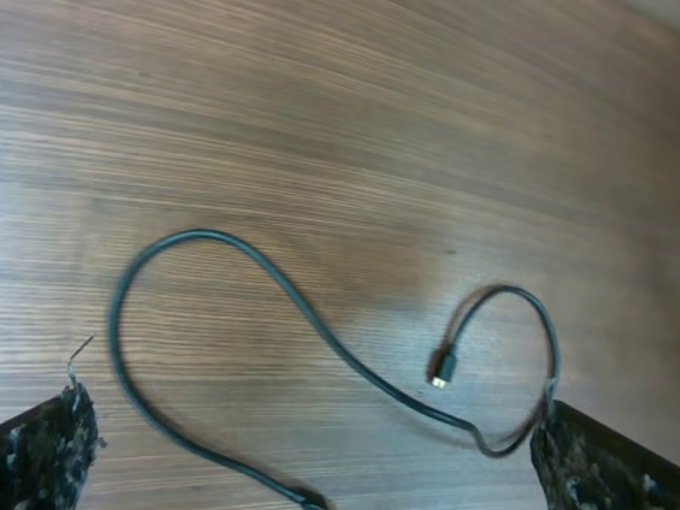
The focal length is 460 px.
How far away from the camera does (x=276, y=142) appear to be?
1.017 ft

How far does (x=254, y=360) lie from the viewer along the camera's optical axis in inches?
11.68

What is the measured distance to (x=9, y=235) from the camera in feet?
0.787

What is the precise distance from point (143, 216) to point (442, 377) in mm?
244

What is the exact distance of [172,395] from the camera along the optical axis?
0.273 meters

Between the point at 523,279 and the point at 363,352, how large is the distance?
166mm

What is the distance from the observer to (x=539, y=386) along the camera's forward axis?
40.7 cm

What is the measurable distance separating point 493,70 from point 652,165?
0.226 meters

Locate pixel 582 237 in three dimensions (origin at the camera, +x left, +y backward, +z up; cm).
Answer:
(-22.8, -44.0, 1.7)

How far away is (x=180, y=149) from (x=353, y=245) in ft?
0.438

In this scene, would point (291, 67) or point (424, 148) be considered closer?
point (291, 67)

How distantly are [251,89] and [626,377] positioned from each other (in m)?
0.440

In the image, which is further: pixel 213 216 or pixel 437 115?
pixel 437 115

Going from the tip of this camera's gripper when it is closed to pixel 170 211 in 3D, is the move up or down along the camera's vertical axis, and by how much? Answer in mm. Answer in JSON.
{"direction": "up", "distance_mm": 61}

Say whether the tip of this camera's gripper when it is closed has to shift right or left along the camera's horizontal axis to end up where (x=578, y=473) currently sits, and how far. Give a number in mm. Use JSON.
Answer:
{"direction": "right", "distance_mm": 48}

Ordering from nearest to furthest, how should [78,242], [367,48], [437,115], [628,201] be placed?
[78,242], [367,48], [437,115], [628,201]

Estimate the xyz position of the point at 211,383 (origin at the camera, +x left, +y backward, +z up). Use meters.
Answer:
(0.081, -0.284, -0.080)

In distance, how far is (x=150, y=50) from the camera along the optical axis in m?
0.276

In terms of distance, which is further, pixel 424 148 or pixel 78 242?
pixel 424 148

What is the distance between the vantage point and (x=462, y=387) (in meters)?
0.370

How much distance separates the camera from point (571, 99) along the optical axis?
0.441 m

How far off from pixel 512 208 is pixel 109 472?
35.6cm

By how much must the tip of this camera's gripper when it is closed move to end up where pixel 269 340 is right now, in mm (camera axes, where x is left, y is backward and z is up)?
(42, -207, -22)

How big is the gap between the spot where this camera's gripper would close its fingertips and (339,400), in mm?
237

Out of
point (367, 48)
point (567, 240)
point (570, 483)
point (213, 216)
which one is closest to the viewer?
point (570, 483)

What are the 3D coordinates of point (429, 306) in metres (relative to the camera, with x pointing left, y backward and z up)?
(-0.069, -0.359, -0.040)

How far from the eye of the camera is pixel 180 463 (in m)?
0.273
